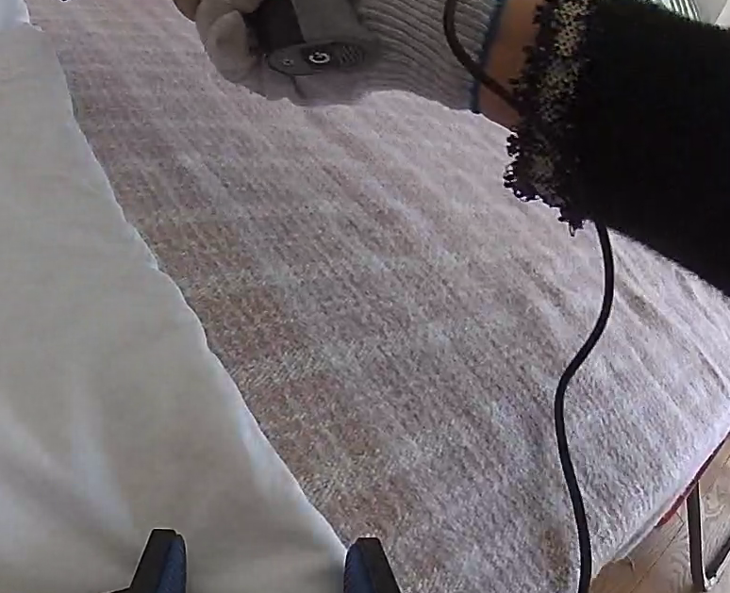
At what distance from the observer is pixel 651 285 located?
15.84 inches

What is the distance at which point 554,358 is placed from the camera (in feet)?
0.81

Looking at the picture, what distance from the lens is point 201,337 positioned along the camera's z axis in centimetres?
15.0

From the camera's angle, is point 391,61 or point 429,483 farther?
point 391,61

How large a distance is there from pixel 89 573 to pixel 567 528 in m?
0.15

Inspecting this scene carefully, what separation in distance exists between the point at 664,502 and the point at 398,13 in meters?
0.23

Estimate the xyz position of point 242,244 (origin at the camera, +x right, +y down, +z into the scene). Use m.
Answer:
(-0.044, -0.019, 0.208)

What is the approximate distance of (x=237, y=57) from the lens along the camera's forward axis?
0.20 meters

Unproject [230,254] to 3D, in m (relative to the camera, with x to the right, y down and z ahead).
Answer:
(-0.047, -0.016, 0.201)

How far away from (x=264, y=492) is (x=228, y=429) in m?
0.02

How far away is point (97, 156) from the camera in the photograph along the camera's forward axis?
21.9 cm

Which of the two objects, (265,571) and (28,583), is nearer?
(28,583)

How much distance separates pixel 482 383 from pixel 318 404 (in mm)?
74

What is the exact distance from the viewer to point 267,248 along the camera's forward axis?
0.21 metres

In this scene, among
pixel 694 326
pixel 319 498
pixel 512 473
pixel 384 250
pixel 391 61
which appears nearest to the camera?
pixel 319 498

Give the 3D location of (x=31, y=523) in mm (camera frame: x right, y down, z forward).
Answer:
(-67, 45, 97)

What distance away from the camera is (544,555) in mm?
162

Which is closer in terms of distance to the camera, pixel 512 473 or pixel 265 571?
pixel 265 571

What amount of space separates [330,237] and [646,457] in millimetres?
168

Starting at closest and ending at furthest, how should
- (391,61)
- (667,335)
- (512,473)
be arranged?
(512,473) < (391,61) < (667,335)

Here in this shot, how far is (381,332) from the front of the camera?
20.3 cm

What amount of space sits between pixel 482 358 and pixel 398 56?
0.386ft

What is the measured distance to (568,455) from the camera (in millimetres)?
201
